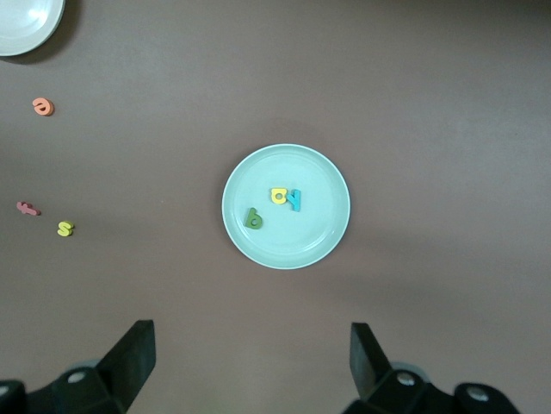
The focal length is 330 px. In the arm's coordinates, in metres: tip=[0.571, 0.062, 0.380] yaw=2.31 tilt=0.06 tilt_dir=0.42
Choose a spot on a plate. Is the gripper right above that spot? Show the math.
Plate: pixel (291, 228)
Where the gripper would land: (272, 205)
Gap right in the image ≈ 0.029 m
Gap up in the image ≈ -0.040 m
Image right, in the arm's axes = (cos(yaw), sin(yaw)) = (cos(2.31), sin(2.31)) = (-0.674, 0.739)
Image up, in the arm's axes = (-sin(yaw), cos(yaw)) = (-0.739, -0.674)
Move = gap right × image right + gap up × image up = 0.029 × (-0.674, 0.739) + (-0.040) × (-0.739, -0.674) = (0.010, 0.048) m
Goal = tip + move = (0.571, 0.062) + (0.010, 0.048) = (0.581, 0.110) m
Length of the move = √(0.010² + 0.048²) = 0.049 m
Lined up (within 0.02 m)? 0.049 ≥ 0.02, so no
